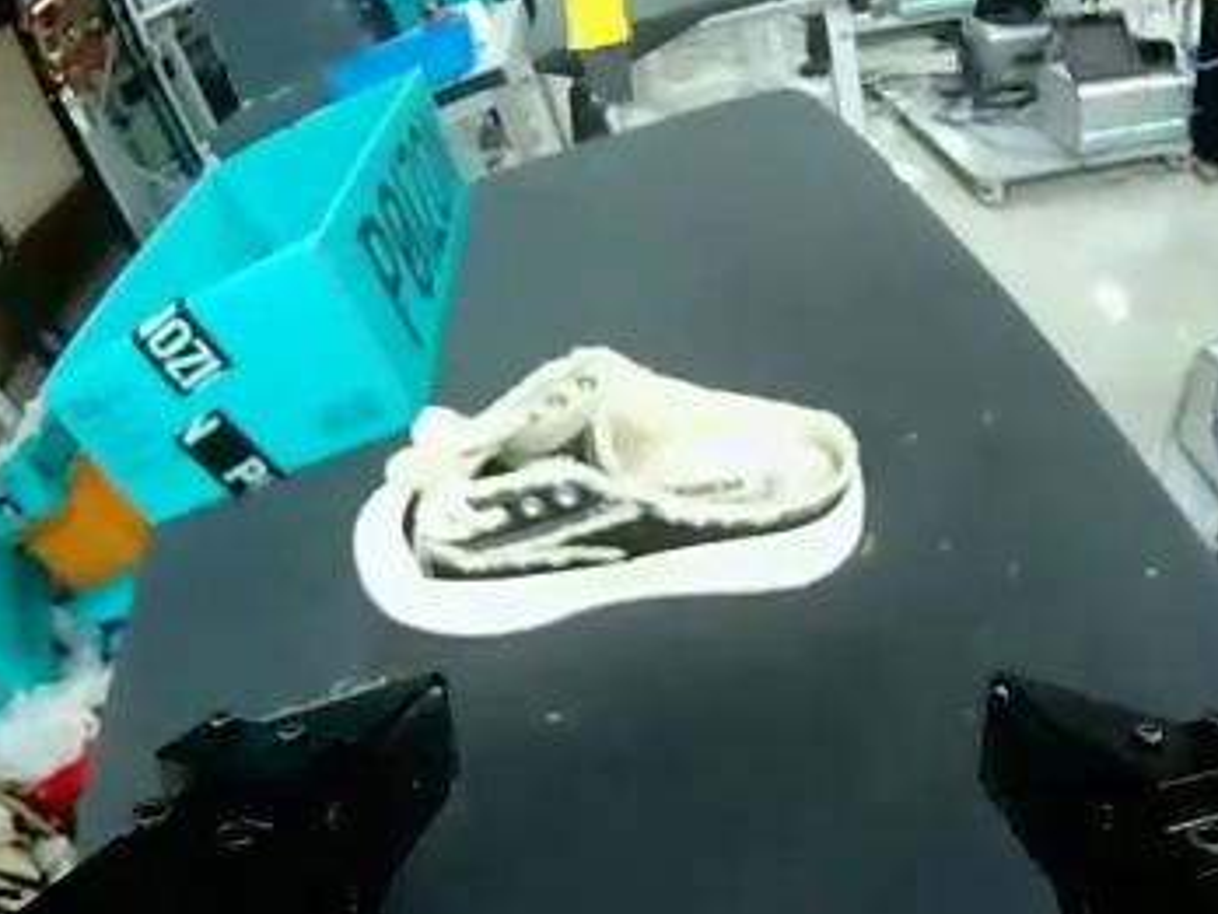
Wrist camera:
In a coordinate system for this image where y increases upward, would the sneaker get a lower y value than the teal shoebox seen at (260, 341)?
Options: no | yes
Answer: yes
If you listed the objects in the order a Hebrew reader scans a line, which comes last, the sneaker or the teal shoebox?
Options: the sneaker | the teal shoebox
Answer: the teal shoebox
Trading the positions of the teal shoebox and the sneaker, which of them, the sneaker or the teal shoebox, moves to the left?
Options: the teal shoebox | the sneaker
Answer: the sneaker
